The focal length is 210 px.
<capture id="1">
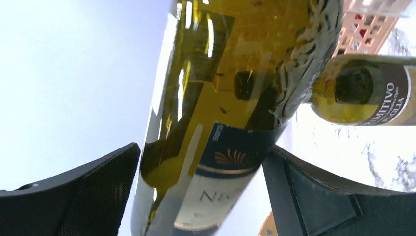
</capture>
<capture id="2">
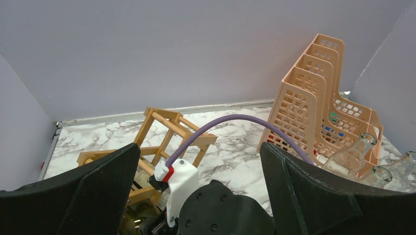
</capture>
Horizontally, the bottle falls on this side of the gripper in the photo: right
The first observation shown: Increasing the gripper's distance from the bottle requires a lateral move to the left.
